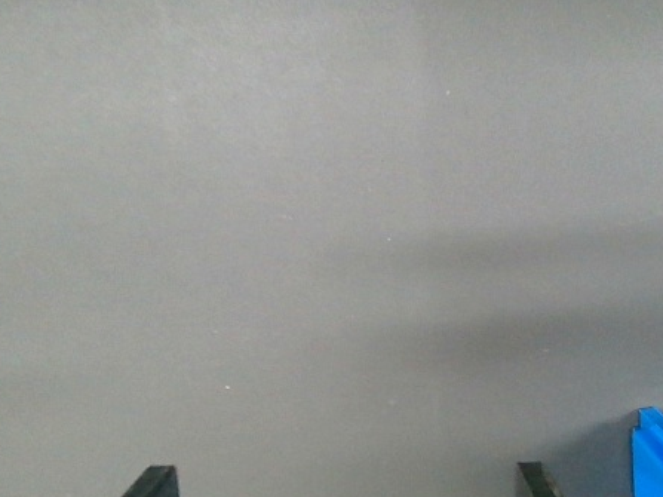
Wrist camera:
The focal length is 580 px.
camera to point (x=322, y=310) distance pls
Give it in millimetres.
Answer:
537
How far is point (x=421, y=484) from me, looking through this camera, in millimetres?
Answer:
566
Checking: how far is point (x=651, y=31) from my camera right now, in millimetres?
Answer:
469
